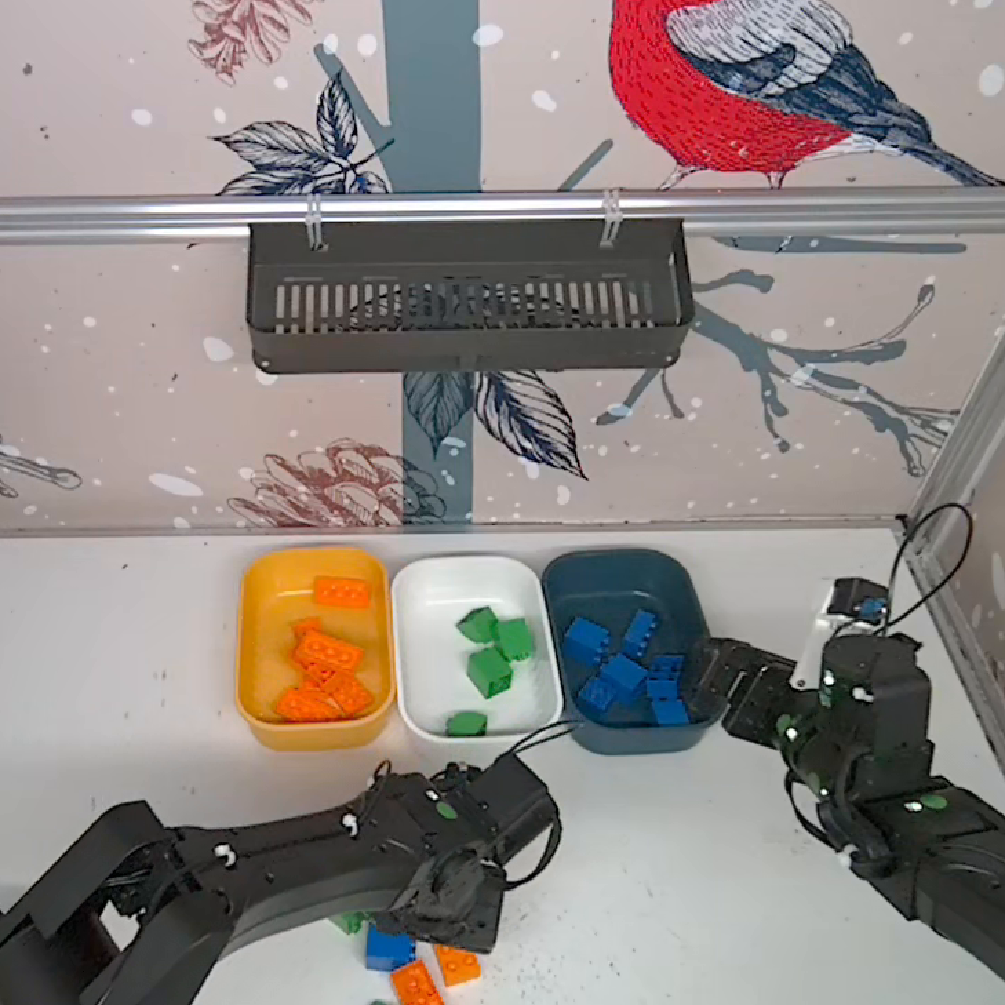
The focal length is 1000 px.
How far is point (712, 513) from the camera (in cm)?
127.5
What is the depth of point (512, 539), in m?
1.263
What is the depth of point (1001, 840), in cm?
59.2
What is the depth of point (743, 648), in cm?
76.9
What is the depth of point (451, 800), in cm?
72.4
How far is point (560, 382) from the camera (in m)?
1.130
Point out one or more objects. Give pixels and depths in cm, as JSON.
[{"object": "green lego brick", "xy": [516, 636], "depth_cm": 108.7}, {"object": "orange lego brick in bin", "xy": [330, 590], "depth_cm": 115.9}, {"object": "blue held lego brick", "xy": [622, 695], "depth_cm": 105.4}, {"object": "blue square lego brick", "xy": [586, 641], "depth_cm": 108.8}, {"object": "orange lego brick", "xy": [309, 701], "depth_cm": 105.5}, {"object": "blue long lego brick", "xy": [641, 627], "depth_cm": 109.9}]
